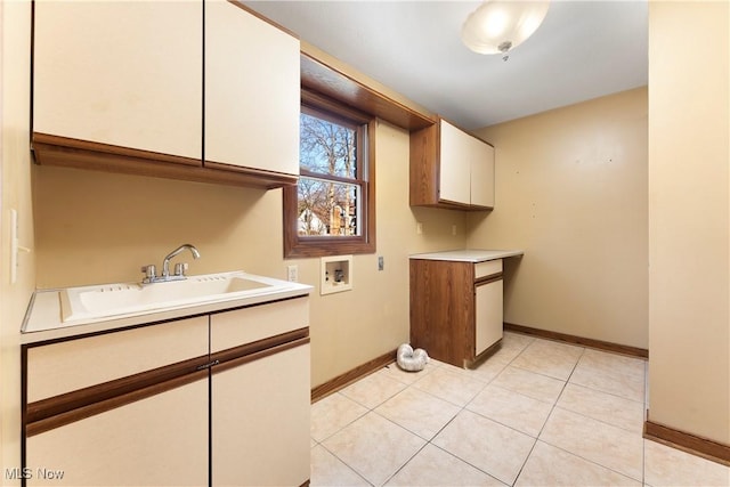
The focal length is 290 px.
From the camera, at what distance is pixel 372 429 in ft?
5.32

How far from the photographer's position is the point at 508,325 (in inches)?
129

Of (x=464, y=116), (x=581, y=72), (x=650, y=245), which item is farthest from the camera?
(x=464, y=116)

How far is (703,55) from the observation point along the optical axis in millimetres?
1380

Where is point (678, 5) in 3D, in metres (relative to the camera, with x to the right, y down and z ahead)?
(1.53, -1.17, 1.43)

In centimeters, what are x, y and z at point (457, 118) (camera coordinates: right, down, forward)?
(100, -136, 316)

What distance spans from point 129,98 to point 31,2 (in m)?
0.28

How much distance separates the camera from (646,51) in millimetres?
1983

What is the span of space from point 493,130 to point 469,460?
3.16 meters

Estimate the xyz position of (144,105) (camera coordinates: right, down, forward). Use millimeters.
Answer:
(-756, -473, 1001)

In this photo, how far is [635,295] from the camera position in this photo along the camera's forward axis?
254cm

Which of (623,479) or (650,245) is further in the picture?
(650,245)

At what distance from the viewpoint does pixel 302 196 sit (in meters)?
1.97

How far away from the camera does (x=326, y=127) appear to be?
214cm

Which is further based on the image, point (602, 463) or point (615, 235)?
point (615, 235)

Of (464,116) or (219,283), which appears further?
(464,116)

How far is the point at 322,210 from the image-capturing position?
2107 millimetres

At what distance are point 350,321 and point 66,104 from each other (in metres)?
1.81

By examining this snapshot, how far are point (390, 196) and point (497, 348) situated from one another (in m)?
1.77

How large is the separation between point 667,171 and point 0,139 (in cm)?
239

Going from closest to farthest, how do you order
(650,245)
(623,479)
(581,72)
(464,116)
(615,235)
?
(623,479) → (650,245) → (581,72) → (615,235) → (464,116)

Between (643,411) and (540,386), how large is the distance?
0.53 m

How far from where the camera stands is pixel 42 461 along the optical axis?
70cm
